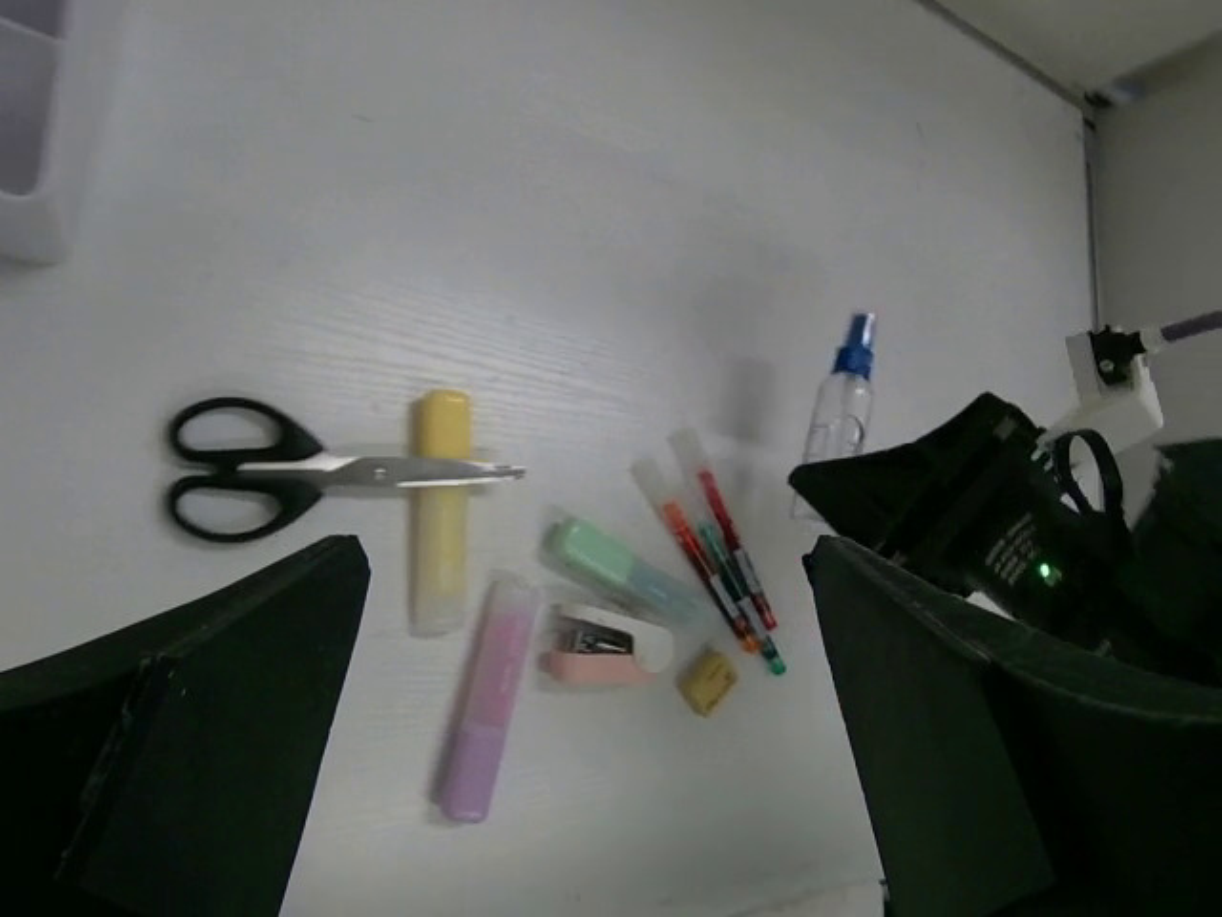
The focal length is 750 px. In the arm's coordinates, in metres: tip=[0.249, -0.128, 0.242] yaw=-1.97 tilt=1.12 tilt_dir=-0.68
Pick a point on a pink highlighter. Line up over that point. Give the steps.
Pink highlighter: pixel (516, 602)
Spot straight below the gripper: (356, 571)
Error right in the image ≈ 0.080 m
Error up in the image ≈ -0.016 m
Image right, in the arm's axes = (cos(yaw), sin(yaw)) = (cos(-1.97), sin(-1.97)) = (-0.389, -0.921)
Image up, in the arm's axes = (-sin(yaw), cos(yaw)) = (0.921, -0.389)
Move = error right × image right + error up × image up = 0.080 × (-0.389, -0.921) + (-0.016) × (0.921, -0.389) = (-0.046, -0.067) m
New position = tip + move = (0.249, -0.128) + (-0.046, -0.067) = (0.203, -0.195) m
Distance to move = √((-0.046)² + (-0.067)²) = 0.081 m
Lined up before the move (within 0.02 m)? 0.081 ≥ 0.02, so no
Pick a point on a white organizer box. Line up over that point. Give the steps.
White organizer box: pixel (58, 42)
Spot straight below the gripper: (356, 571)
Error right in the image ≈ -0.117 m
Error up in the image ≈ 0.161 m
Image right, in the arm's axes = (cos(yaw), sin(yaw)) = (cos(-1.97), sin(-1.97)) = (-0.389, -0.921)
Image up, in the arm's axes = (-sin(yaw), cos(yaw)) = (0.921, -0.389)
Move = error right × image right + error up × image up = -0.117 × (-0.389, -0.921) + 0.161 × (0.921, -0.389) = (0.194, 0.045) m
New position = tip + move = (0.249, -0.128) + (0.194, 0.045) = (0.443, -0.083) m
Distance to move = √(0.194² + 0.045²) = 0.199 m
Lined up before the move (within 0.02 m)? 0.199 ≥ 0.02, so no
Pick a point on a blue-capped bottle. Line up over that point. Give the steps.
Blue-capped bottle: pixel (846, 392)
Spot straight below the gripper: (356, 571)
Error right in the image ≈ 0.280 m
Error up in the image ≈ 0.109 m
Image right, in the arm's axes = (cos(yaw), sin(yaw)) = (cos(-1.97), sin(-1.97)) = (-0.389, -0.921)
Image up, in the arm's axes = (-sin(yaw), cos(yaw)) = (0.921, -0.389)
Move = error right × image right + error up × image up = 0.280 × (-0.389, -0.921) + 0.109 × (0.921, -0.389) = (-0.009, -0.300) m
New position = tip + move = (0.249, -0.128) + (-0.009, -0.300) = (0.240, -0.428) m
Distance to move = √((-0.009)² + (-0.300)²) = 0.300 m
Lined up before the move (within 0.02 m)? 0.300 ≥ 0.02, so no
